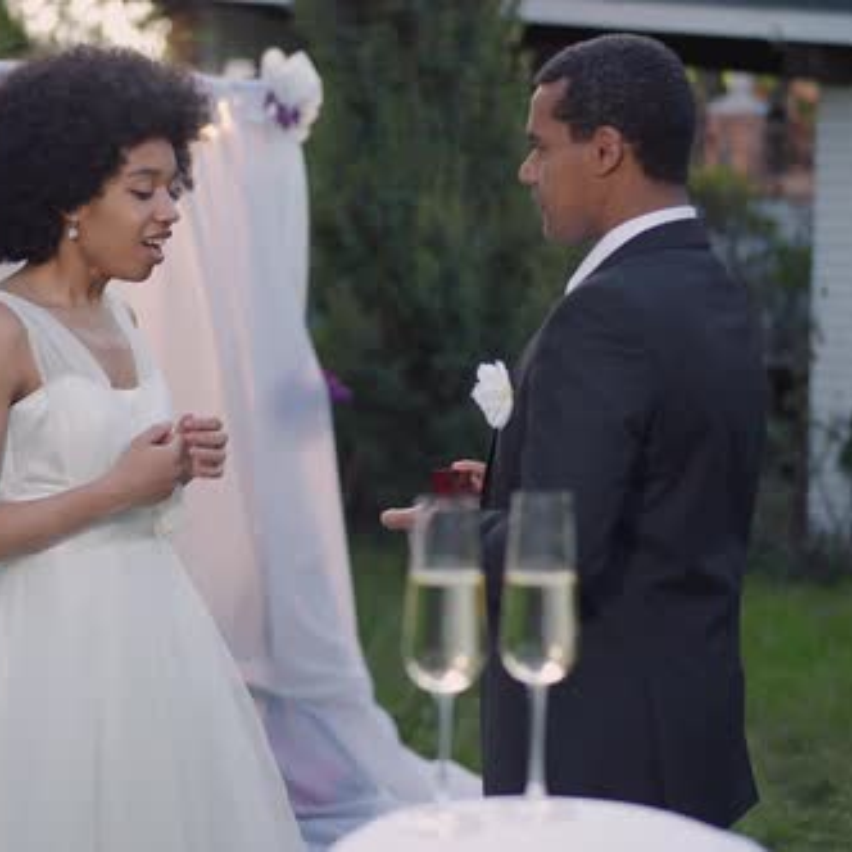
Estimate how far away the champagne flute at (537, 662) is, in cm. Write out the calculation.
Edges: (539, 491), (537, 798)
Physical size ≈ 34.1 cm
Size in pixels = sqrt((539 - 537)^2 + (798 - 491)^2) = 307 px
Focal length ≈ 1930 px
Depth = focal length * physical size / size in pixels = 1930 * 34.1 / 307 = 214.4 cm
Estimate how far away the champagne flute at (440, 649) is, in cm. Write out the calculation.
Edges: (451, 498), (438, 800)
Physical size ≈ 33.2 cm
Size in pixels = sqrt((451 - 438)^2 + (800 - 498)^2) = 302 px
Depth = focal length * physical size / size in pixels = 1930 * 33.2 / 302 = 212.2 cm
